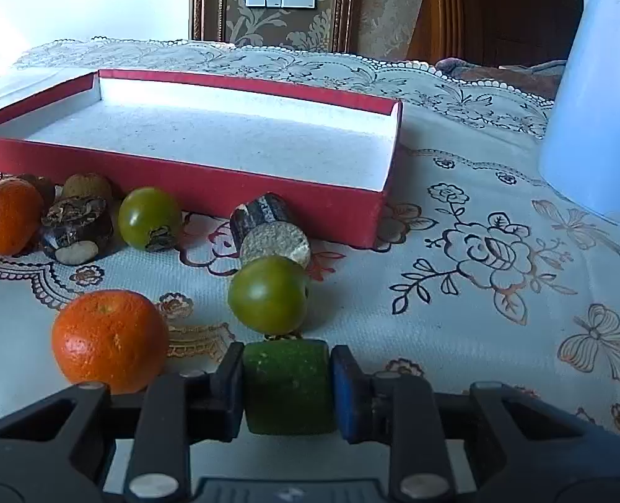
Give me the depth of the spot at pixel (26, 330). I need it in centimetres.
18 centimeters
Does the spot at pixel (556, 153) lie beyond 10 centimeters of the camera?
yes
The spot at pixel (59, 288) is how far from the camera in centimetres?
20 centimeters
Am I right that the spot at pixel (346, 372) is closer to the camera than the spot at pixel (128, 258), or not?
yes
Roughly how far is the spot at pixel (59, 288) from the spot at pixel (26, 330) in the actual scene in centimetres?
3 centimeters
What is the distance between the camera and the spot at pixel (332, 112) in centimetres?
40 centimeters
